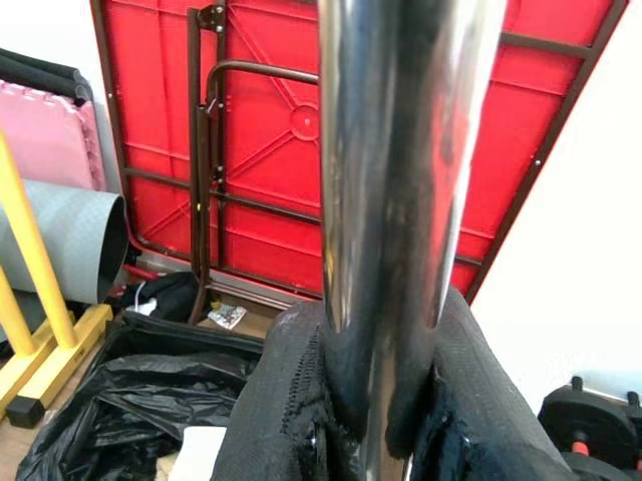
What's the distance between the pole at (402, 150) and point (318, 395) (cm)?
4cm
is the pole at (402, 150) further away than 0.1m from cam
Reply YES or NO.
NO
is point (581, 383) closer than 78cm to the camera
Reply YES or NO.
NO
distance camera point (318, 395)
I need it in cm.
6cm
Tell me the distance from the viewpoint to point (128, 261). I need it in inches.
45in
